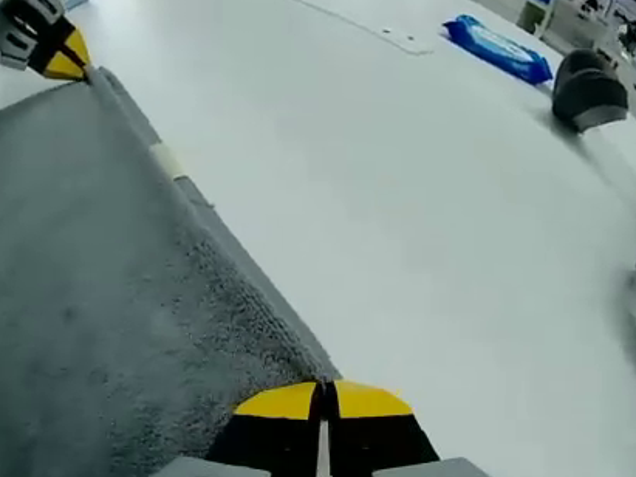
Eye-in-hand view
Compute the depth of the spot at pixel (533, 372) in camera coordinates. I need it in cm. about 14.6 cm
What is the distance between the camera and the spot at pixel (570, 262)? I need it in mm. about 195 mm
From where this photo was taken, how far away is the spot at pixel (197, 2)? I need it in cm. about 38.1 cm
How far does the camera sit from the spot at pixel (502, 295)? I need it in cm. about 17.2 cm
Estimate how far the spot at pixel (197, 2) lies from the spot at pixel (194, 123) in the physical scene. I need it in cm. about 33.7 cm
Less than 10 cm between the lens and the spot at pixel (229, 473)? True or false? true
